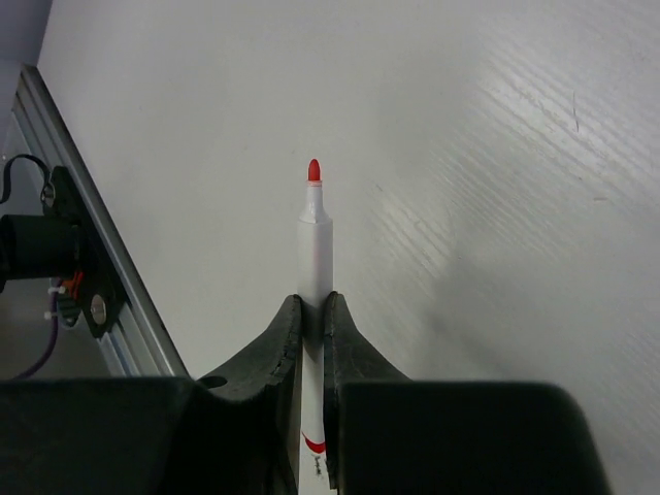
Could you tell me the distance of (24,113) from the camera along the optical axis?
0.529 metres

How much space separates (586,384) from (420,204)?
0.097m

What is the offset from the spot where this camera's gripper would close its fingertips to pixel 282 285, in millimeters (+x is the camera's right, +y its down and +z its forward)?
(-25, 2, 97)

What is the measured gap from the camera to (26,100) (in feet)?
1.724

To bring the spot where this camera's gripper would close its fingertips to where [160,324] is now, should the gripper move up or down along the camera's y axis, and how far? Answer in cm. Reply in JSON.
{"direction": "down", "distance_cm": 4.3}

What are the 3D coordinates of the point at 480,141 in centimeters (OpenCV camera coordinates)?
(6.3, -4.6, 17.1)

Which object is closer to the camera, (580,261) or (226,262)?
(580,261)

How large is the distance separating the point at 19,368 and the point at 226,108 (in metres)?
0.459

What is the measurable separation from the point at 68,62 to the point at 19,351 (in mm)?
356

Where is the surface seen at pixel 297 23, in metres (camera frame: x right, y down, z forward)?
(-0.020, -0.131, 0.234)

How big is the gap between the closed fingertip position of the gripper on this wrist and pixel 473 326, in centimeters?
7.2

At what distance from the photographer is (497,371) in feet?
0.555

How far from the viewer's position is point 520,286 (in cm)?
16.3

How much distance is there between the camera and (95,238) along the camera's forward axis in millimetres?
390

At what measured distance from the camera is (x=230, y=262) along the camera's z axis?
275mm

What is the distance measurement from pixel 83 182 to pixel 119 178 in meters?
0.079

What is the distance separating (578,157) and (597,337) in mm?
66

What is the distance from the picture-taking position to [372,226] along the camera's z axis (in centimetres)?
20.6

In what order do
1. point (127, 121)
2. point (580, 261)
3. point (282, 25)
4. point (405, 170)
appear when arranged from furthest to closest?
point (127, 121), point (282, 25), point (405, 170), point (580, 261)

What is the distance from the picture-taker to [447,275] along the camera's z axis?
0.596 feet

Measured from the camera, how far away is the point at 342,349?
0.092 meters

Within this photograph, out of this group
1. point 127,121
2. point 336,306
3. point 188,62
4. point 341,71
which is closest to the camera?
point 336,306

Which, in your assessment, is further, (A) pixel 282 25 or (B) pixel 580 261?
(A) pixel 282 25

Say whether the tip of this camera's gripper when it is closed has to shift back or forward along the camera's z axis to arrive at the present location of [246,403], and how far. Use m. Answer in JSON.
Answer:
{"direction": "back", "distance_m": 0.105}

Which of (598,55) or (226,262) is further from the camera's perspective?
(226,262)

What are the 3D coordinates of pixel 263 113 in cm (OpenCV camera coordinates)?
(-4.3, -8.5, 25.3)
